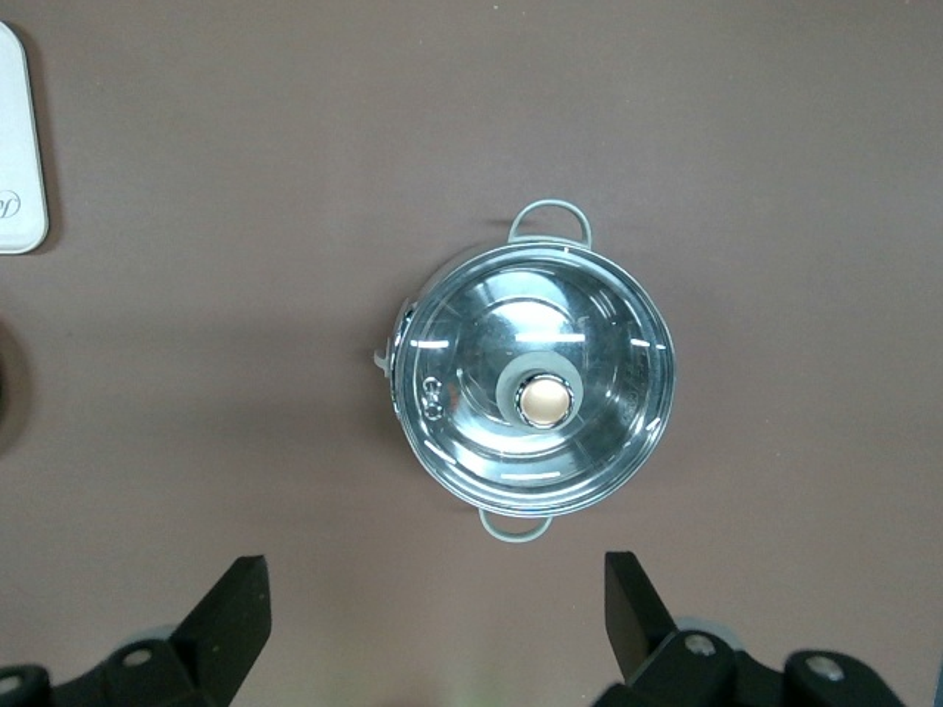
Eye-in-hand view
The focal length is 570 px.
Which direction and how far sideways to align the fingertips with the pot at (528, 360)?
0.056 metres right, approximately.
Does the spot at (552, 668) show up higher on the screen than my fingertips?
No.
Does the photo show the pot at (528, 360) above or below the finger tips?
In the photo, the pot at (528, 360) is above the finger tips.
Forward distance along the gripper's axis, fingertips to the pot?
0.295 metres or so.
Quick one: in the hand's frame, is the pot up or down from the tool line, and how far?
About 0.022 metres up.
